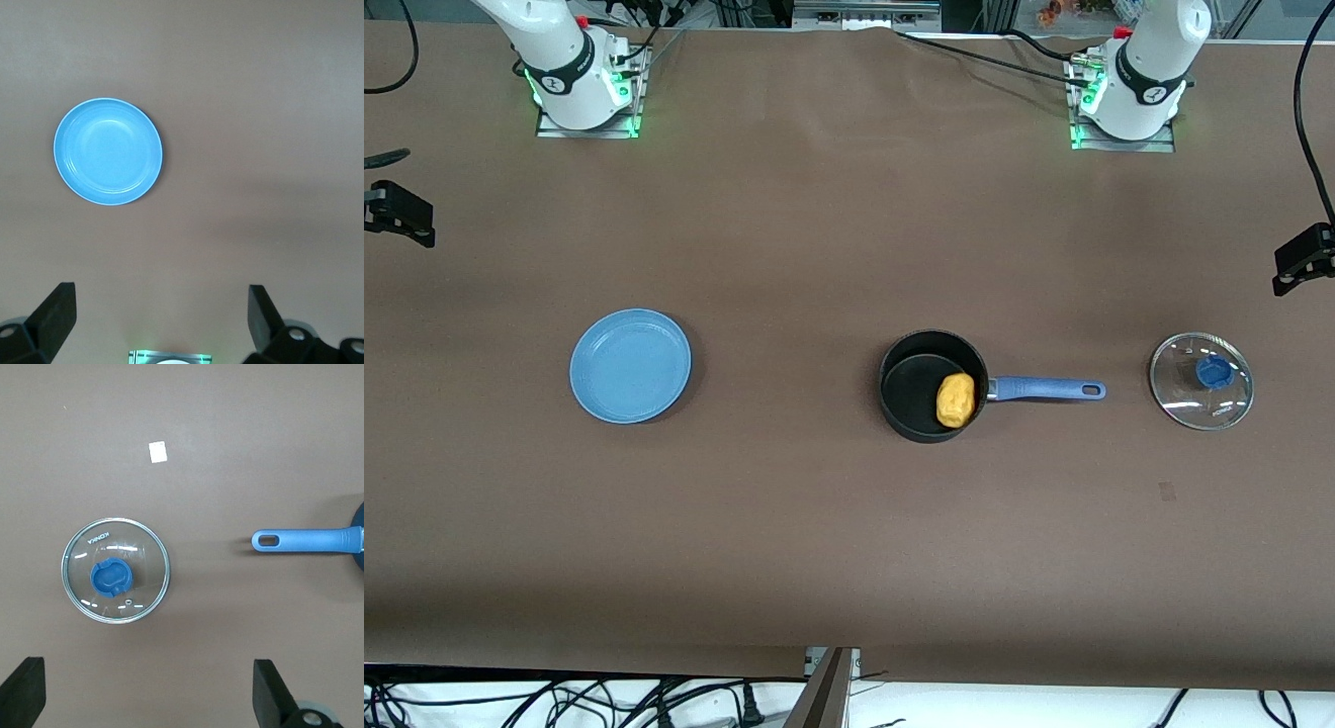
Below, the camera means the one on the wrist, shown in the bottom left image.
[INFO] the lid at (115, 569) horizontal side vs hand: left
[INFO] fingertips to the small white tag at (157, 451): 43.2 cm
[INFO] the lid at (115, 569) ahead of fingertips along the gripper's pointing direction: 35.0 cm
